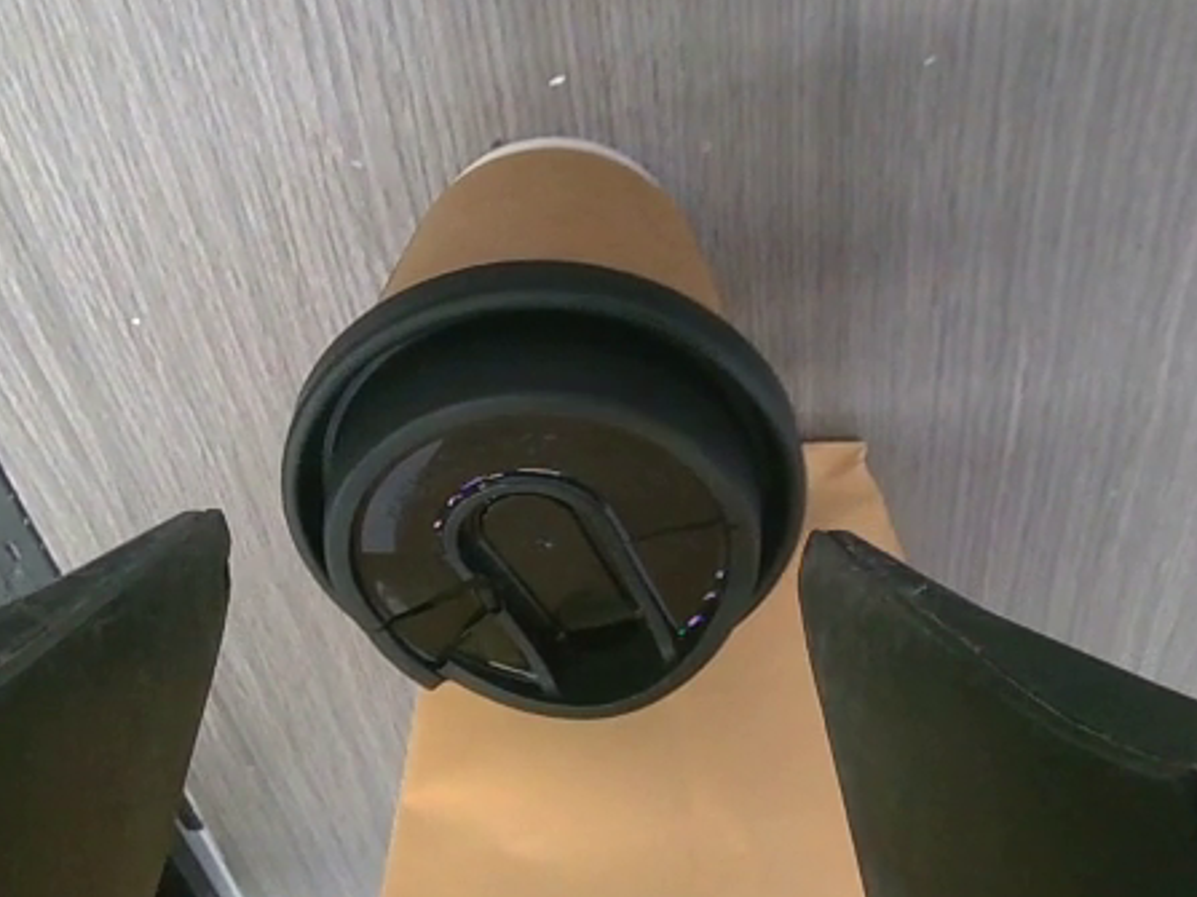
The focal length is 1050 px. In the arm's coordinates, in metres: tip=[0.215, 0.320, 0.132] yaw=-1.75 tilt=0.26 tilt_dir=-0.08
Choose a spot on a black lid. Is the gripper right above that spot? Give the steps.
Black lid: pixel (544, 475)
Where the gripper would land: (513, 483)
Gap right in the picture: about 0.005 m
Gap up in the picture: about 0.002 m
Picture right, in the arm's axes = (cos(yaw), sin(yaw)) = (cos(-1.75), sin(-1.75)) = (-0.178, -0.984)
Picture up, in the arm's axes = (-sin(yaw), cos(yaw)) = (0.984, -0.178)
Move = gap right * picture right + gap up * picture up = 0.005 * (-0.178, -0.984) + 0.002 * (0.984, -0.178) = (0.001, -0.005) m
New position = tip + move = (0.215, 0.320) + (0.001, -0.005) = (0.216, 0.315) m
Length of the move = sqrt(0.001^2 + (-0.005)^2) = 0.005 m
Lined up (within 0.02 m)? 0.005 < 0.02, so yes
